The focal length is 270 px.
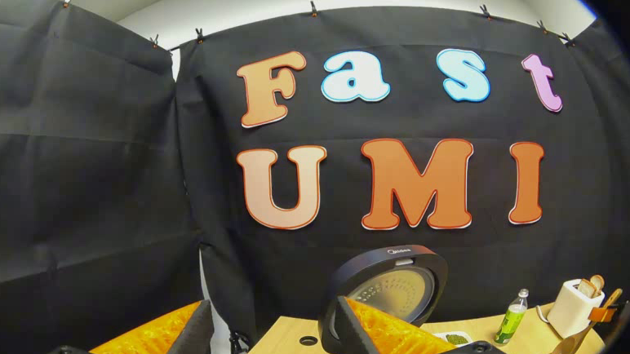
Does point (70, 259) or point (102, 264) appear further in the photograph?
point (102, 264)

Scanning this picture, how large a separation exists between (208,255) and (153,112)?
2.376 feet

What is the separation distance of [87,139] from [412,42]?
1143 mm

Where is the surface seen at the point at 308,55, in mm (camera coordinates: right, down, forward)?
(-5, -521, 895)

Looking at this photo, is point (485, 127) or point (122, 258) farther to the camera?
point (485, 127)

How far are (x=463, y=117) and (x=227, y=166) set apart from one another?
0.902m

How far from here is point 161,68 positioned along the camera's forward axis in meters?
0.920

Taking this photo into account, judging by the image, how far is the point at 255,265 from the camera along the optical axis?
3.201 feet

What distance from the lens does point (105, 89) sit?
1.992 ft

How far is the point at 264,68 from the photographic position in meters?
0.923

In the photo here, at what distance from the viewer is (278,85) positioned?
0.905 m

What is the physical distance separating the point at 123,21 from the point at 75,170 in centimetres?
153.7

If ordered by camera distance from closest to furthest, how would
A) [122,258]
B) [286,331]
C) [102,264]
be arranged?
[102,264] < [122,258] < [286,331]

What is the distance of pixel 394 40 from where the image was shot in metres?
0.822

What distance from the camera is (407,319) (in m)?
0.414

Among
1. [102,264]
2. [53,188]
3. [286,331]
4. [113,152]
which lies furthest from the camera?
[286,331]

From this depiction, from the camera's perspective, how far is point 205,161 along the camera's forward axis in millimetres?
1002

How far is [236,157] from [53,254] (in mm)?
723

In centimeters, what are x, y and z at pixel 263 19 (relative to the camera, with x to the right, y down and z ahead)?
(-19.4, -81.8, 96.5)

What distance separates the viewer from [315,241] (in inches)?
34.16

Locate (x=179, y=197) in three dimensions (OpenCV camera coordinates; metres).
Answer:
(-0.532, 0.091, 0.930)

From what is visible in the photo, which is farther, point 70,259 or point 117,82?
point 117,82

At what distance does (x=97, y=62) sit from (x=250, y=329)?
1.422 m
